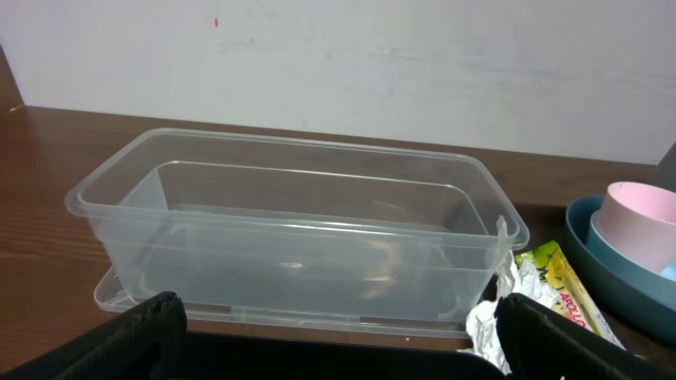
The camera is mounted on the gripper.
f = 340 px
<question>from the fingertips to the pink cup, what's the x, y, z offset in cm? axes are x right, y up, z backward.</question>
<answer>26.1, 1.3, -20.2</answer>
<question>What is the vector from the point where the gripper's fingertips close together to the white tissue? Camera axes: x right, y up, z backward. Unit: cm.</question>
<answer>14.3, -3.8, -17.7</answer>
